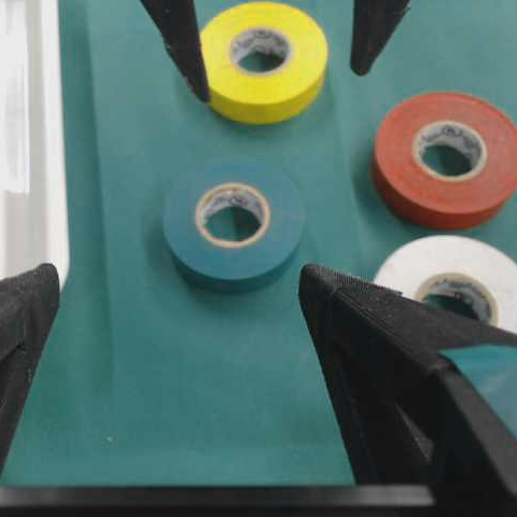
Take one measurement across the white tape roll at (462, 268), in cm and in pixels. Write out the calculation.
Real size ≈ 2.9 cm
Opposite edges: (452, 297), (471, 239)
Apparent size = √((471 − 452)² + (297 − 239)²) = 61 px
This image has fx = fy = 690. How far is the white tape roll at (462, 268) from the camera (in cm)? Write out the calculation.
Distance = focal length × real size ÷ apparent size = 690 × 2.9 ÷ 61 = 32.8 cm
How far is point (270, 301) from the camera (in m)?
0.34
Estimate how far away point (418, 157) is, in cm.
34.8
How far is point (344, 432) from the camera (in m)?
0.14
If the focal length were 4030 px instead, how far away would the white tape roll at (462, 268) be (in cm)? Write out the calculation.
Distance = focal length × real size ÷ apparent size = 4030 × 2.9 ÷ 61 = 191.6 cm
